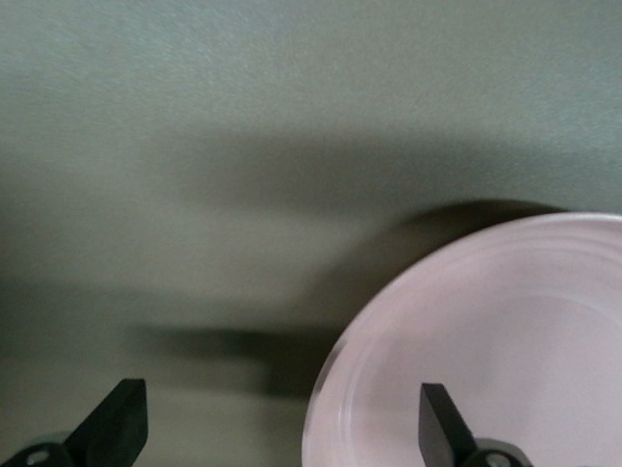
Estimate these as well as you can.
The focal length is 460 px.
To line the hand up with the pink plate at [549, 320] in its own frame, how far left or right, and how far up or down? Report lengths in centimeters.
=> right 11.2 and up 2.2
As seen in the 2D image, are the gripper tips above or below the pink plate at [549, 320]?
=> below
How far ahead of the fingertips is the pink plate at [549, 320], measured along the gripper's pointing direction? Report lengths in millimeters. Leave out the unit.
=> 35
